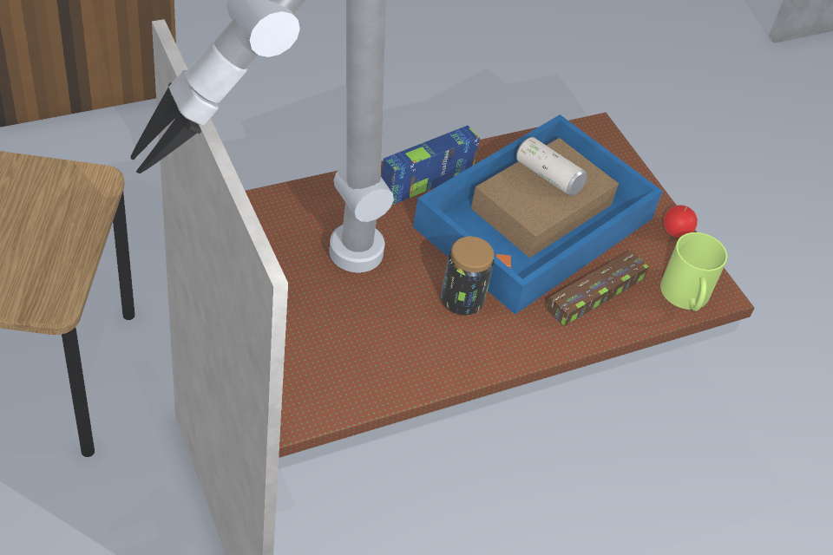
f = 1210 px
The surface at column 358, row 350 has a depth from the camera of 2.01 m.
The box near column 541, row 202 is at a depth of 2.20 m.
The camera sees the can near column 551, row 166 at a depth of 2.21 m.
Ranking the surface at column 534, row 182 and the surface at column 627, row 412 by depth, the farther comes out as the surface at column 627, row 412.
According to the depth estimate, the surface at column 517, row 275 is 2.06 m from the camera.
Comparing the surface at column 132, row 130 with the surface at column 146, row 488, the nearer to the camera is the surface at column 146, row 488.
